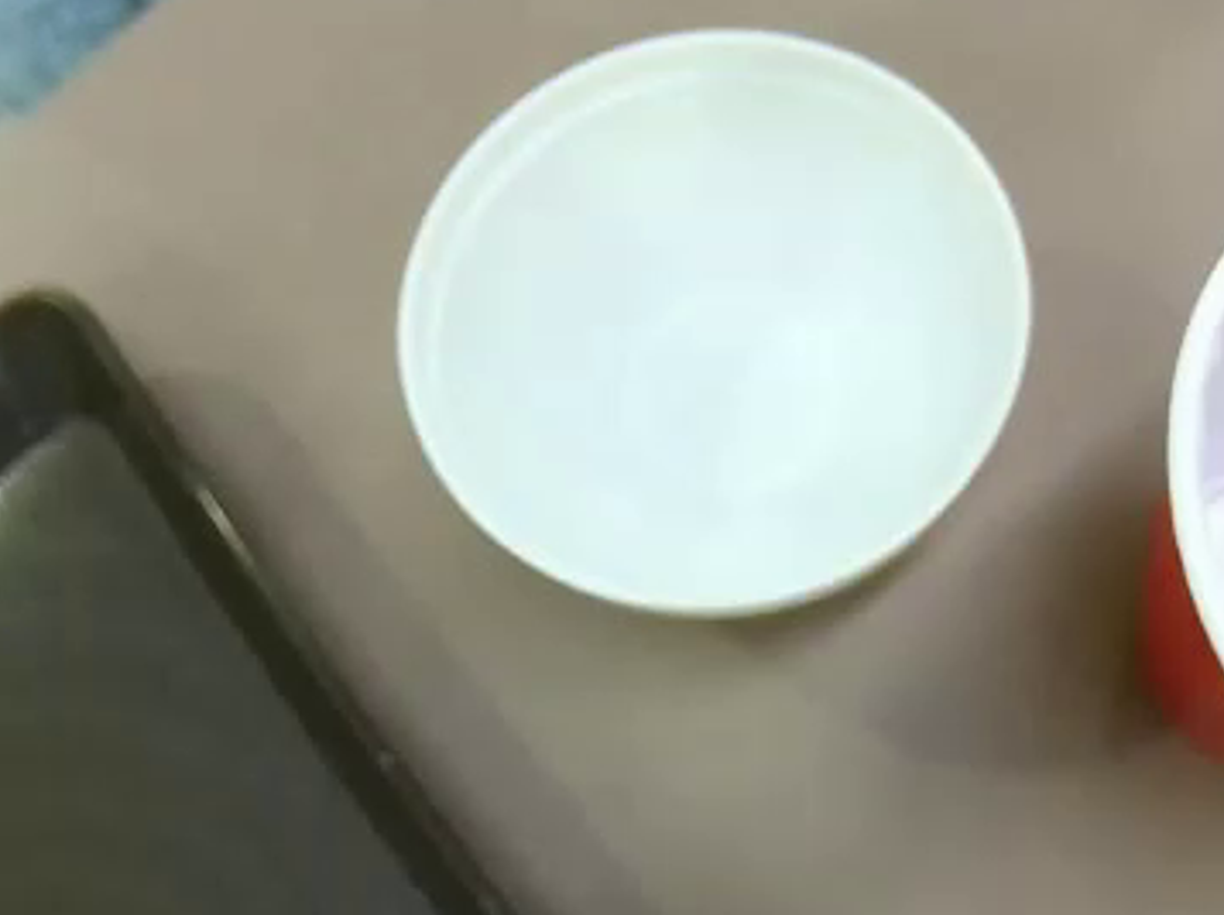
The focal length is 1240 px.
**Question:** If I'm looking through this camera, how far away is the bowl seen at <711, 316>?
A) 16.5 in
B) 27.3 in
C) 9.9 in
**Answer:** C) 9.9 in

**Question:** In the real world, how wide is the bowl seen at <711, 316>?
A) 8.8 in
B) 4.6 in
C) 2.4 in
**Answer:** B) 4.6 in

